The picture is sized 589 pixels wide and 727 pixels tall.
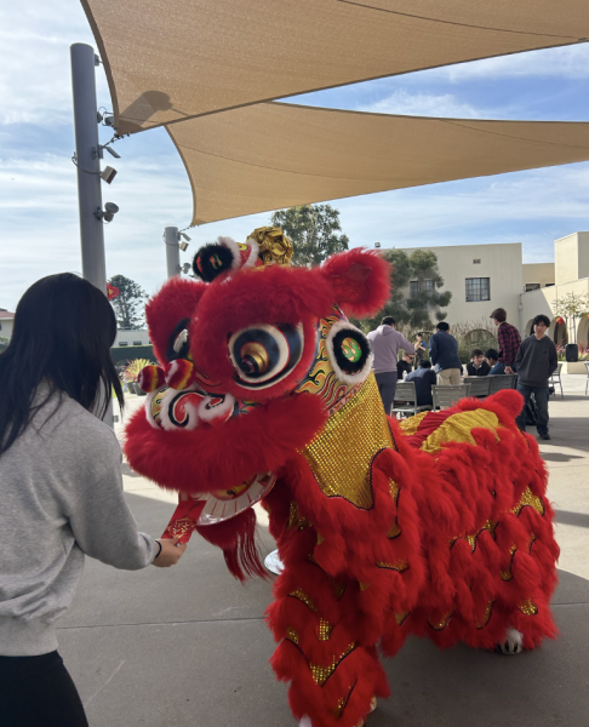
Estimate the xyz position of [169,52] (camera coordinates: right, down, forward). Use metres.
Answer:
(-0.88, -2.19, 3.91)

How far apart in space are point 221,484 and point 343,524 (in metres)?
0.41

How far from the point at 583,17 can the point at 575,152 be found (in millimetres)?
3351

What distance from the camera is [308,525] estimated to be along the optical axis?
1.72m

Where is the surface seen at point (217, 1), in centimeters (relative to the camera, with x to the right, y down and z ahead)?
(-47, -219, 336)

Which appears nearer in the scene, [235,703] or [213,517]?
[213,517]

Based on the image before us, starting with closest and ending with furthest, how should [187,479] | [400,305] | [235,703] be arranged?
[187,479] < [235,703] < [400,305]

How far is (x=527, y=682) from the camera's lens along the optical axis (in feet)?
6.87

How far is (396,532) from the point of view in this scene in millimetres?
1699

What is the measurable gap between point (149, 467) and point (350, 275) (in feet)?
2.87

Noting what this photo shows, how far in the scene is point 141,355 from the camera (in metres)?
30.5

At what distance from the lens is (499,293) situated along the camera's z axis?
105ft

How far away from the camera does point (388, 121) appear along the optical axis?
19.4ft

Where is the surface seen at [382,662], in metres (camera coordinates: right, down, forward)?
(0.37, 1.26, 2.34)

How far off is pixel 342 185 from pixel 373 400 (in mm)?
6788

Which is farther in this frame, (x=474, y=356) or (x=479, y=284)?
(x=479, y=284)

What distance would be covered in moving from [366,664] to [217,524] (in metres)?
0.63

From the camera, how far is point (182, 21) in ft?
11.6

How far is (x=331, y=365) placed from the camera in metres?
1.66

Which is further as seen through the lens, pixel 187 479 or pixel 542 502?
pixel 542 502

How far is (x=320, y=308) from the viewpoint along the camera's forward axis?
5.09ft

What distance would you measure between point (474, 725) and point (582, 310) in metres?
22.5

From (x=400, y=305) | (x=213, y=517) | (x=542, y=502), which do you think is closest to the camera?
(x=213, y=517)
